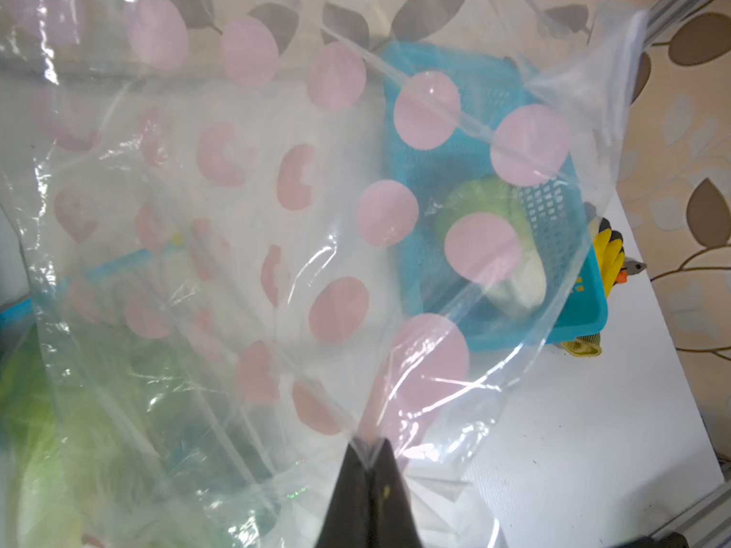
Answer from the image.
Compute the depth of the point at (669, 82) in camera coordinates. Close to 22.3 in.
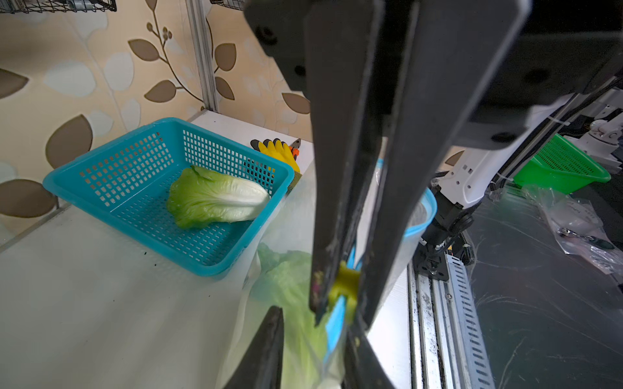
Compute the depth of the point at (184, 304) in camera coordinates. Close to 14.0 in.
